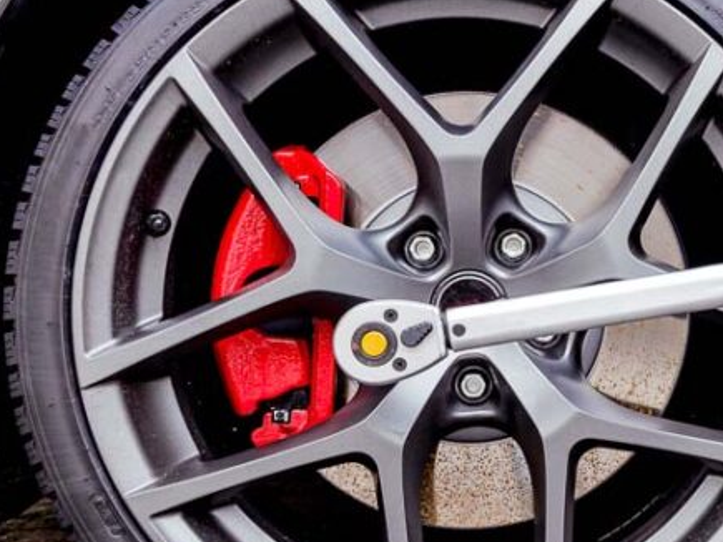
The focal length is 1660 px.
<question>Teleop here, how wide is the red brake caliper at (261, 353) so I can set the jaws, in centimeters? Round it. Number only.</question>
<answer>9</answer>
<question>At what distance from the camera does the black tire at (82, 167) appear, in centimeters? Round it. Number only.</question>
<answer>111</answer>
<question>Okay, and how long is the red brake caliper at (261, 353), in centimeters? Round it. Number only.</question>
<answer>21</answer>
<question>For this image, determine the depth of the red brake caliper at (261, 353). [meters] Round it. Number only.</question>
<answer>1.22</answer>
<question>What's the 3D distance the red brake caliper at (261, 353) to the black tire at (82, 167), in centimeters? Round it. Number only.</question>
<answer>19</answer>
